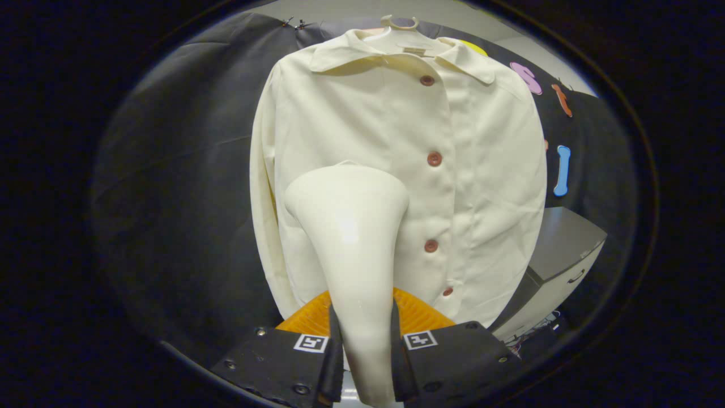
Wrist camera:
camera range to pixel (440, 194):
16.5 cm.
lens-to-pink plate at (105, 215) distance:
Not in frame.
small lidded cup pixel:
Can't see any small lidded cup.
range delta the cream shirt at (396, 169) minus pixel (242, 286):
-16.7 cm.
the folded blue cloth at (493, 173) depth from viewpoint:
Folded blue cloth not visible.
